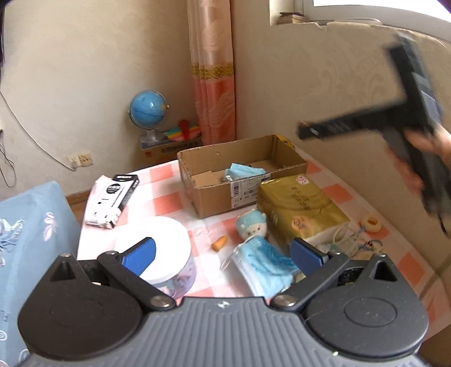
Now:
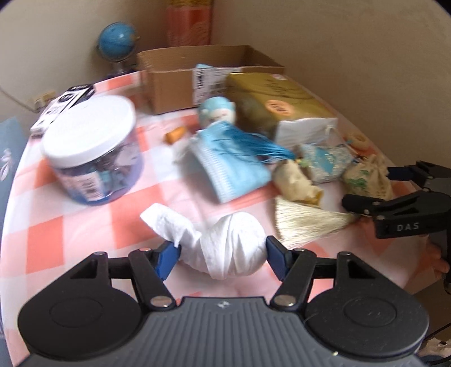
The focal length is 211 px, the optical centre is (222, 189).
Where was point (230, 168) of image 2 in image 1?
[263, 279]
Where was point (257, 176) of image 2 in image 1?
[283, 283]
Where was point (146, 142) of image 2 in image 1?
[196, 248]
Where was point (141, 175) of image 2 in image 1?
[196, 279]
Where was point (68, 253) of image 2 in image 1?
hidden
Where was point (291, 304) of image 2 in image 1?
on the gripper
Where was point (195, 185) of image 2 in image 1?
[237, 288]
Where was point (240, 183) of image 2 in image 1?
[271, 288]
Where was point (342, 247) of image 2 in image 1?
hidden
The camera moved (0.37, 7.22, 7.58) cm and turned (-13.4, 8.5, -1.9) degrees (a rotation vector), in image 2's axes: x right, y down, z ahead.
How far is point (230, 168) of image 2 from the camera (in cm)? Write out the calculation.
In image 1: (263, 279)
Lens distortion: too large to triangulate
Depth by eye: about 19.5 cm
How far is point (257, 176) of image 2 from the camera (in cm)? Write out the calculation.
In image 1: (283, 283)
Lens distortion: too large to triangulate
Depth by eye: about 20.0 cm
